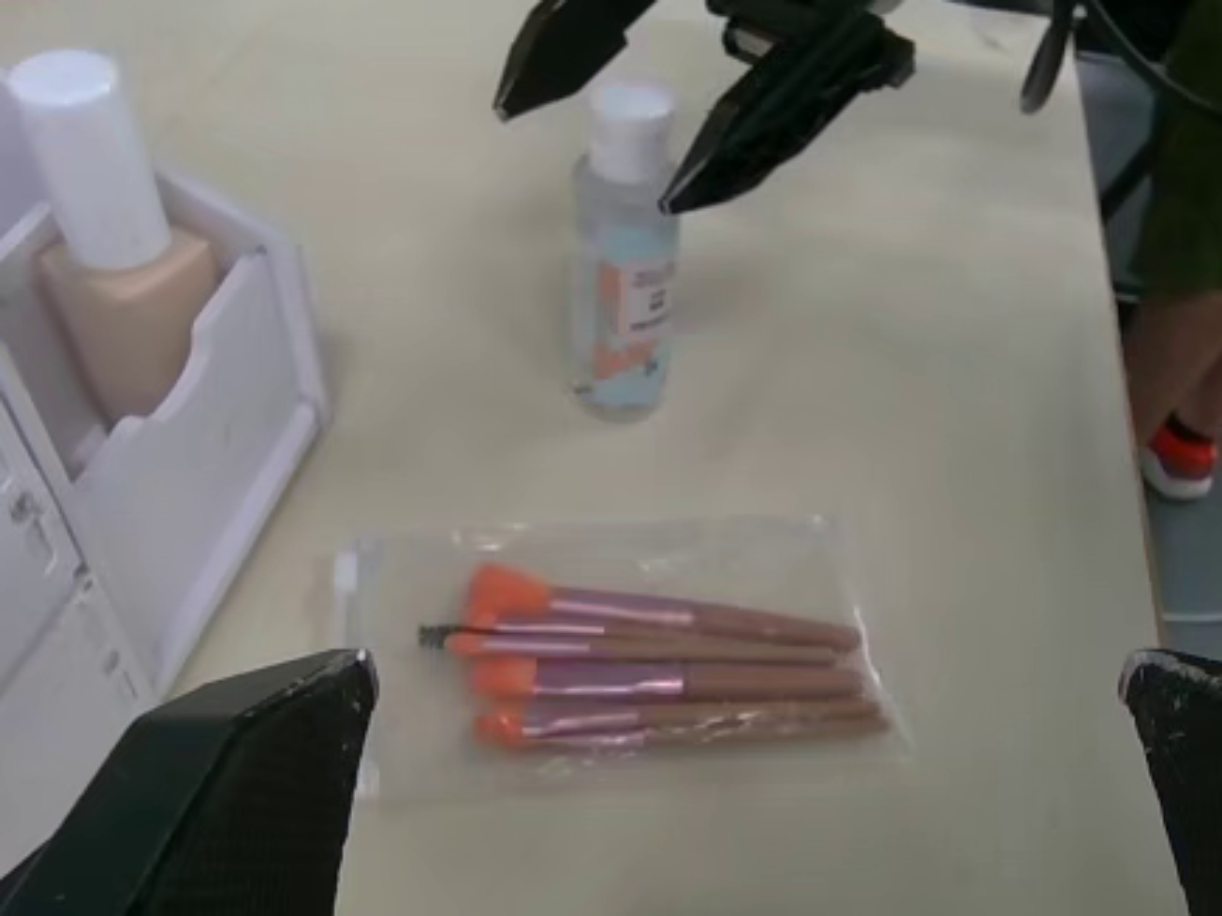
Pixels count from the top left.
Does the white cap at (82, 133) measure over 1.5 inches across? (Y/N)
N

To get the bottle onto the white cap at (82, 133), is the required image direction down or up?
up

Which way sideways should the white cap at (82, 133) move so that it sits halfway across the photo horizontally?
right

